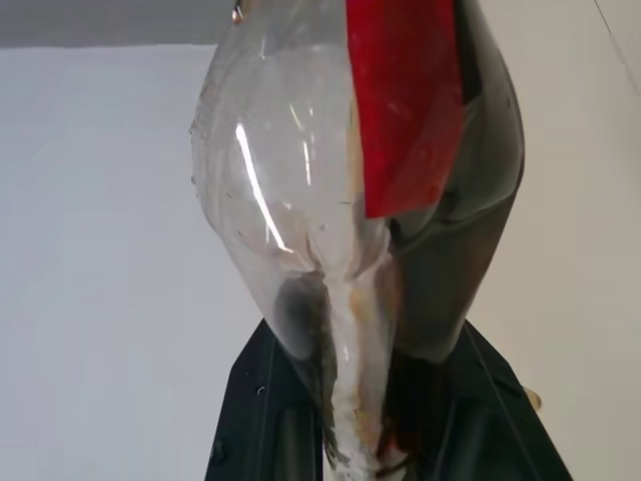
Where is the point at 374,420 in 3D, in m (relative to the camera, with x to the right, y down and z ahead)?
(0.009, 0.029, 0.063)

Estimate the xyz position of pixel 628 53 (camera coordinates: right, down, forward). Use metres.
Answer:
(0.224, -0.136, 0.280)

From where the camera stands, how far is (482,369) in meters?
0.068

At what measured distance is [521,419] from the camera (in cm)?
6.1

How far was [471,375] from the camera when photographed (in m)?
0.067

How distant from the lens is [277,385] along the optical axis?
0.064m

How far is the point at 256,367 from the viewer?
68mm

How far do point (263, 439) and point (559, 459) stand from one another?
0.142 feet

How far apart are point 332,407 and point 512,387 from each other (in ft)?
0.101

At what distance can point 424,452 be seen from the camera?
0.065 metres

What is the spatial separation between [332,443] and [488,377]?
0.029 metres

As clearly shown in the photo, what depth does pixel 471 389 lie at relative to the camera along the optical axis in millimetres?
64

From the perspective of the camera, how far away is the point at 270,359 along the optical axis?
2.71 inches

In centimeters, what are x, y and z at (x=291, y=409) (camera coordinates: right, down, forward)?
(-0.4, 2.6, 6.1)

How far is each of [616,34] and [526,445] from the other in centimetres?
34.8

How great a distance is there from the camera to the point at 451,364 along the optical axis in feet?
0.228
